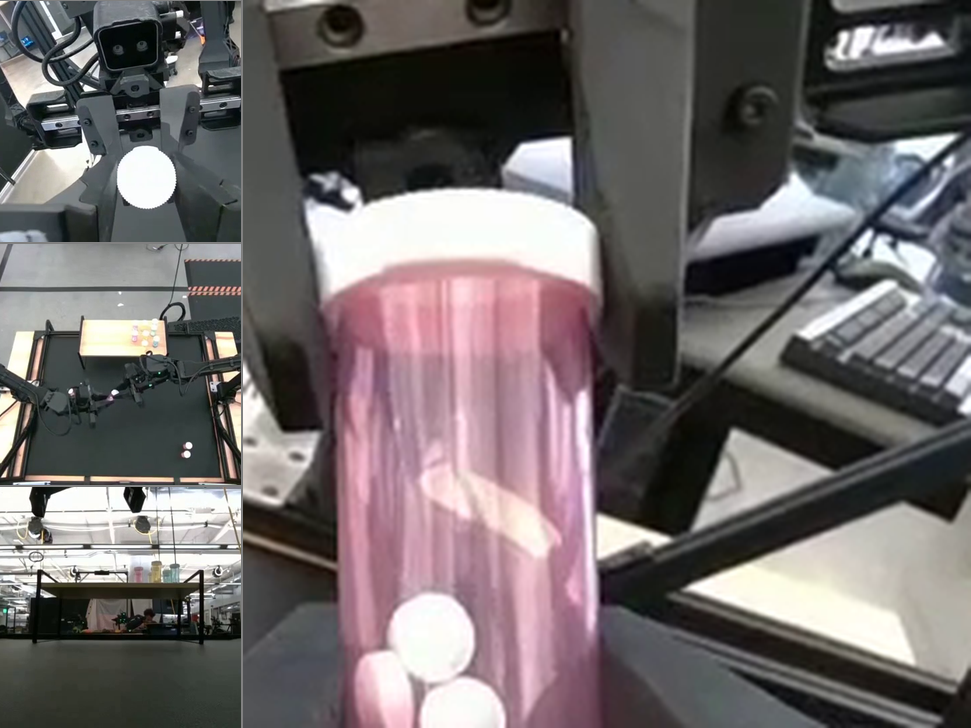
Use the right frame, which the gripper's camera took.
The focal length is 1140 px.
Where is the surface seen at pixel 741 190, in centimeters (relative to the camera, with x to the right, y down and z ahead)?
(1.7, -2.3, 16.6)

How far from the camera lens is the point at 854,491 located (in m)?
0.59

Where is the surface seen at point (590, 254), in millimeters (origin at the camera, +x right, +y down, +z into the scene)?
(-2, -10, 105)

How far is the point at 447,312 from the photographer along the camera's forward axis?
97 mm

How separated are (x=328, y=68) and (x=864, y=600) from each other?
695mm

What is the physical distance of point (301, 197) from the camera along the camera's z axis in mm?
105

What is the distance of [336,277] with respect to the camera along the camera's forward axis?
0.10 metres

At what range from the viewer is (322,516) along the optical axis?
1.993 feet

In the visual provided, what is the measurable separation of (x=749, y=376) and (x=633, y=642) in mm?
921

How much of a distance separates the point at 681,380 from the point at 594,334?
921 mm

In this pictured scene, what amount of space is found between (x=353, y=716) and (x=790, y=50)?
0.10 meters

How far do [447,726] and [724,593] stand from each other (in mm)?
640

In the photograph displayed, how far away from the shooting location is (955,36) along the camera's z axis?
0.19m

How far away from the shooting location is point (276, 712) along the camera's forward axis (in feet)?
0.25

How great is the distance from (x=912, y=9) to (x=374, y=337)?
0.12 meters

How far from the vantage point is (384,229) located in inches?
3.89

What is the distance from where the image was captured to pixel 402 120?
0.565 ft

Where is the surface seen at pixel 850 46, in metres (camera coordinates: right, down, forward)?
(0.035, -0.048, 0.189)
